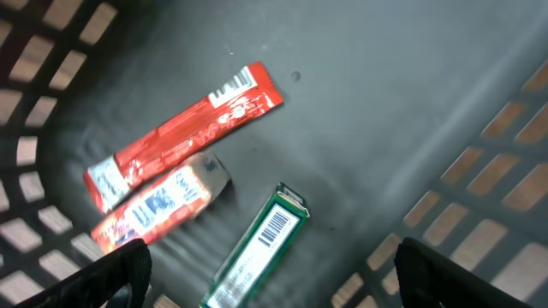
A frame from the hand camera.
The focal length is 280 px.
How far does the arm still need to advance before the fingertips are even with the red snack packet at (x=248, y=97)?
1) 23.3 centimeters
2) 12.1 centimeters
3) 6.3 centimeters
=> 2
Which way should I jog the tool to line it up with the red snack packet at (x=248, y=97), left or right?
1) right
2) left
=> 2
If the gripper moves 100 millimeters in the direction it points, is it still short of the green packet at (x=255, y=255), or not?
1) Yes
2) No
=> 2
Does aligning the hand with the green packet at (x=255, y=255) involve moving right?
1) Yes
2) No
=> 2
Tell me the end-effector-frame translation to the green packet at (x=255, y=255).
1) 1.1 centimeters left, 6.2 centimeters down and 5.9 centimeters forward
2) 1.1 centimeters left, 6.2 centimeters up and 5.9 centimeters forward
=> 1
